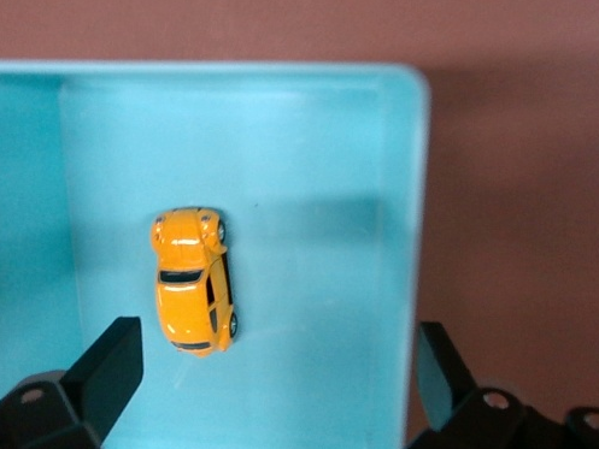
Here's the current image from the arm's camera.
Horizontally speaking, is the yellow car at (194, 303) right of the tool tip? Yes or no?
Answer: no
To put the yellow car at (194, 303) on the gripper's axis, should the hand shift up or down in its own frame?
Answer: down
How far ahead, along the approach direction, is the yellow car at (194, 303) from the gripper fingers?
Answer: approximately 13.0 cm
